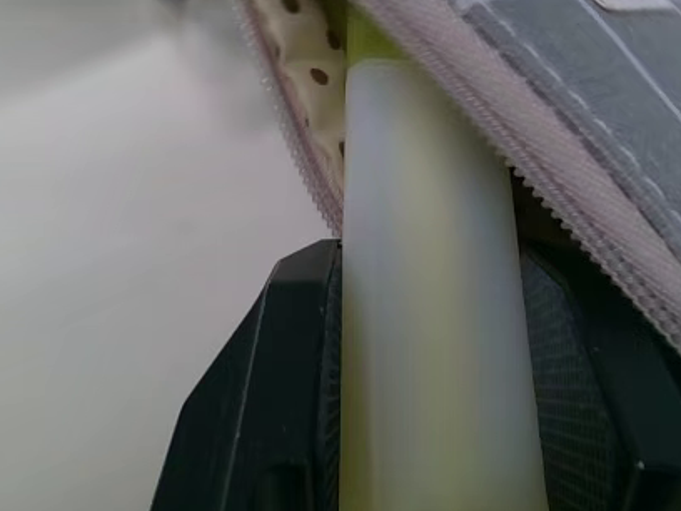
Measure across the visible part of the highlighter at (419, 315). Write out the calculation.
Real size ≈ 2.2 cm
Endpoints: (345, 314), (525, 317)
Size in pixels = √((525 - 345)² + (317 - 314)²) = 180 px
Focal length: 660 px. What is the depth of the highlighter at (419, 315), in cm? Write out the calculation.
Depth = focal length × real size / size in pixels = 660 × 2.2 / 180 = 8.1 cm
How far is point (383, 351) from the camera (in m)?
0.078
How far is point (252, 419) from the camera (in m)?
0.061
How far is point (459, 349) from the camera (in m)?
0.077
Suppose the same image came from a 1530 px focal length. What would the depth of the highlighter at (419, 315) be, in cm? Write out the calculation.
Depth = focal length × real size / size in pixels = 1530 × 2.2 / 180 = 18.7 cm
